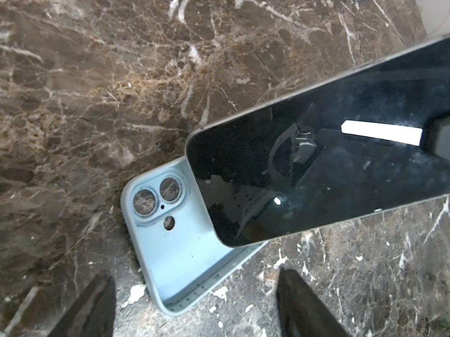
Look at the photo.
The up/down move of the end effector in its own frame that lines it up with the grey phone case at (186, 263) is 5 centimeters down.
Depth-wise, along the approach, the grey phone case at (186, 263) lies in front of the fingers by 5 centimeters.
